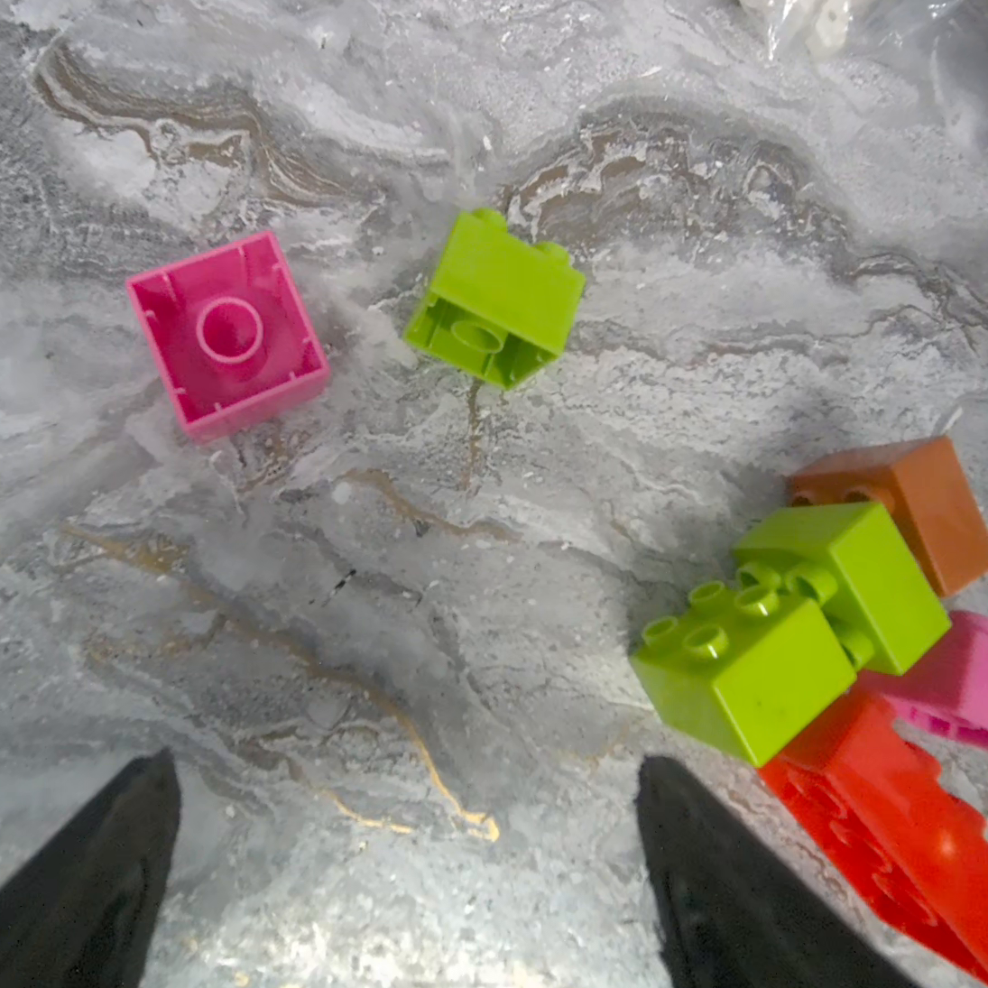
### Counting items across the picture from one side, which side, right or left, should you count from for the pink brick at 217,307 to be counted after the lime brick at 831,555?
right

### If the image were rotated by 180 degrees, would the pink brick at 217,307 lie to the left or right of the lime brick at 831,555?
right

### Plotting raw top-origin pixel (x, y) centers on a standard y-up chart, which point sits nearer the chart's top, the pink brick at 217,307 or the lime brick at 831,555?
the lime brick

